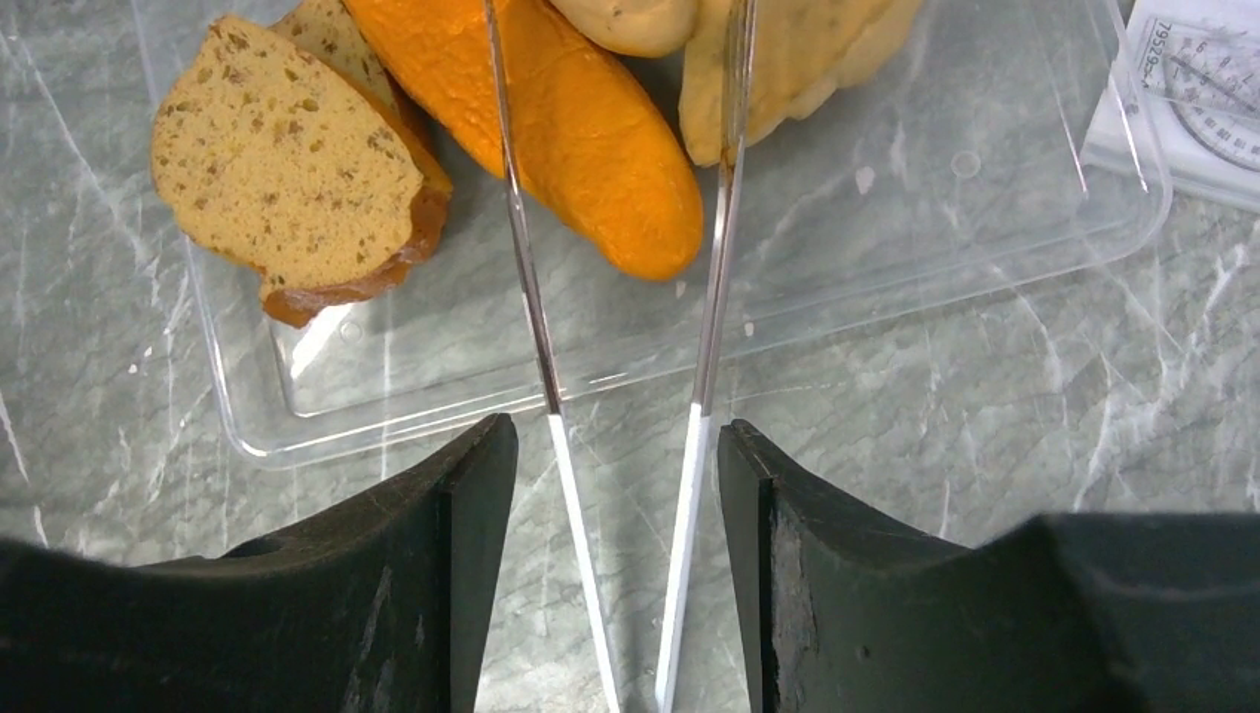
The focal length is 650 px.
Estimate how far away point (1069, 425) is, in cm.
24.8
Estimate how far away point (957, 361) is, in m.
0.254
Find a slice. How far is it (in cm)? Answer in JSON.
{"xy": [294, 186], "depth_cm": 23.1}
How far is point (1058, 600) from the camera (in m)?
0.036
